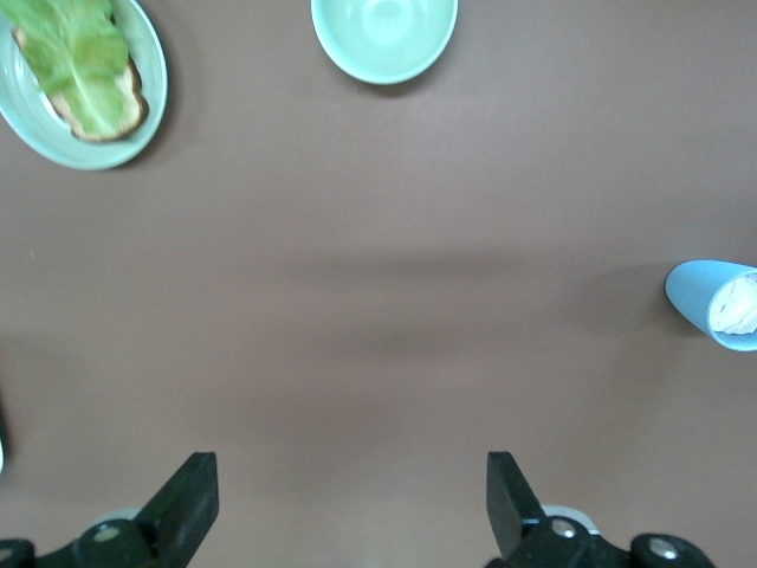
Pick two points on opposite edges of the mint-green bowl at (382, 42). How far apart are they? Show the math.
Actual size ≈ 12.0 cm
Opposite edges: (321, 42), (447, 42)
Apparent size = 447 − 321 = 126 px
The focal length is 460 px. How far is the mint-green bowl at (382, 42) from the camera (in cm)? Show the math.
Distance = focal length × actual size ÷ apparent size = 460 × 12.0 ÷ 126 = 43.8 cm
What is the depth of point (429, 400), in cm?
58.0
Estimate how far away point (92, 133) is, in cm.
49.1
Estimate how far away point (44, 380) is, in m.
0.616
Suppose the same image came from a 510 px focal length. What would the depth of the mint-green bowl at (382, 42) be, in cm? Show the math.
Distance = focal length × actual size ÷ apparent size = 510 × 12.0 ÷ 126 = 48.6 cm
